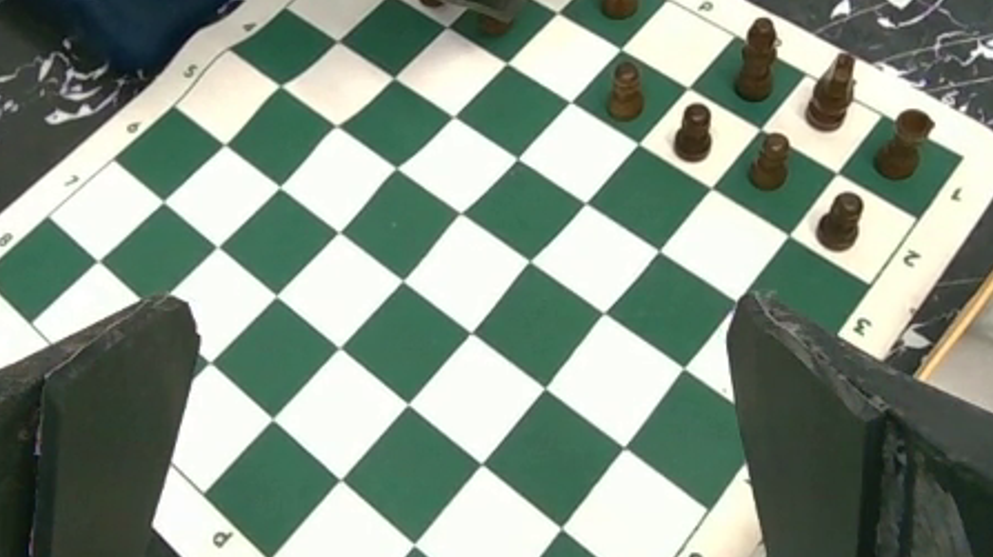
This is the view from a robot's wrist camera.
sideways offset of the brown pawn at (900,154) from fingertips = right 17 centimetres
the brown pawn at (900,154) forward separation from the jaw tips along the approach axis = 18 centimetres
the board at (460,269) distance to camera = 39 centimetres
